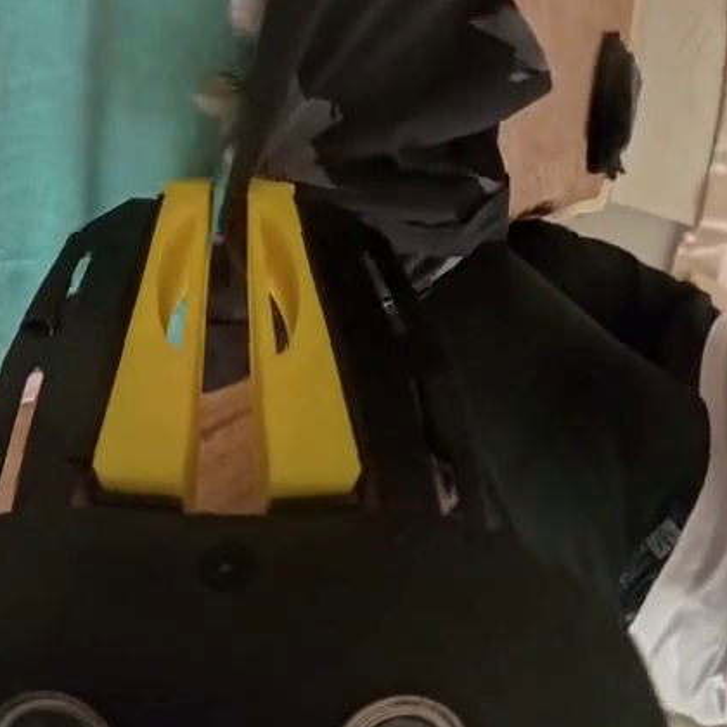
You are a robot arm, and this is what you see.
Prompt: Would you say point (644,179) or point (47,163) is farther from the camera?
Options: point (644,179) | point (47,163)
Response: point (644,179)

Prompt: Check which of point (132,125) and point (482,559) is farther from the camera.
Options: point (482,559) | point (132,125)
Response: point (132,125)

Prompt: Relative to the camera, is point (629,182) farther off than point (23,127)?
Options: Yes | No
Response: Yes

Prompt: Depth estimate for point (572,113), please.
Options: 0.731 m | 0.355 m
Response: 0.731 m

